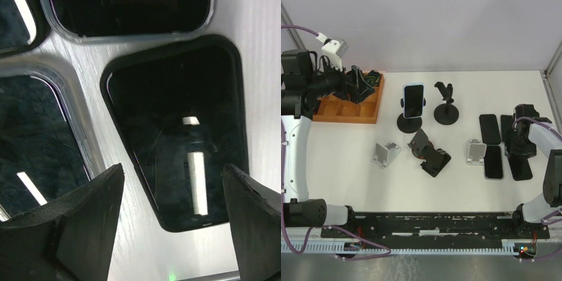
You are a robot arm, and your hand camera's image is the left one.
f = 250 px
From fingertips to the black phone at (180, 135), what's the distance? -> 2.2 centimetres
